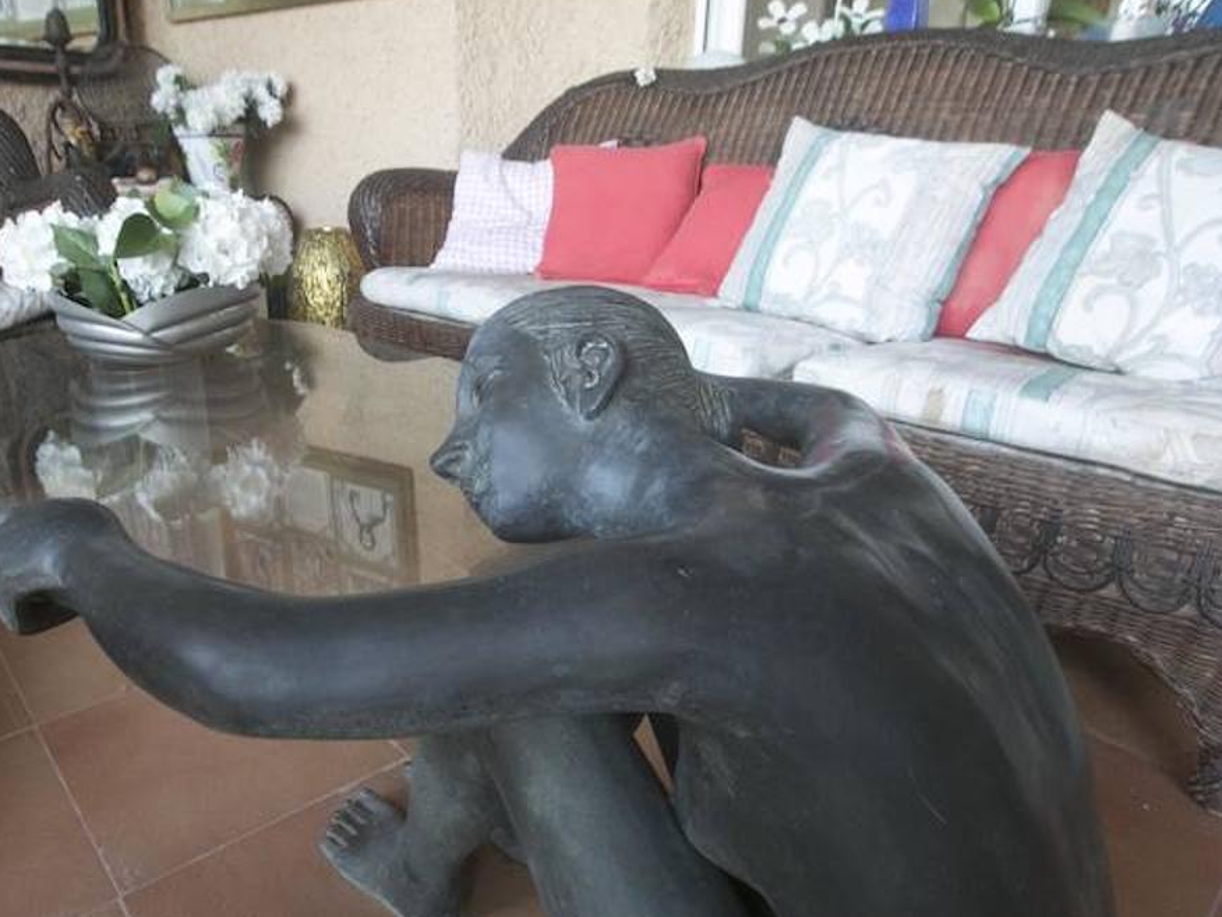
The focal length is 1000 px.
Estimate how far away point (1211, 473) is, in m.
1.002
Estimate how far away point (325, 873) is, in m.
0.984
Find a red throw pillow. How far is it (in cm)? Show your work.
Pixel: (1006, 236)
Opposite edges: (943, 335), (1060, 148)
Size in pixels = √((1060 − 943)² + (335 − 148)²) = 221 px
Physical size ≈ 31.0 cm
Distance = focal length × physical size ÷ size in pixels = 1000 × 31.0 ÷ 221 = 140.3 cm
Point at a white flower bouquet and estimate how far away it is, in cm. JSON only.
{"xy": [145, 247], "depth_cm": 121.5}
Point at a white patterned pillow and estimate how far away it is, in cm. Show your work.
Pixel: (866, 228)
Opposite edges: (719, 296), (1024, 157)
Size in pixels = √((1024 − 719)² + (296 − 157)²) = 335 px
Physical size ≈ 48.9 cm
Distance = focal length × physical size ÷ size in pixels = 1000 × 48.9 ÷ 335 = 146.0 cm
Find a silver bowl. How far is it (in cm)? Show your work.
Pixel: (159, 325)
Opposite edges: (66, 337), (254, 314)
Size in pixels = √((254 − 66)² + (337 − 314)²) = 189 px
Physical size ≈ 23.5 cm
Distance = focal length × physical size ÷ size in pixels = 1000 × 23.5 ÷ 189 = 124.3 cm
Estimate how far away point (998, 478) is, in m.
1.127
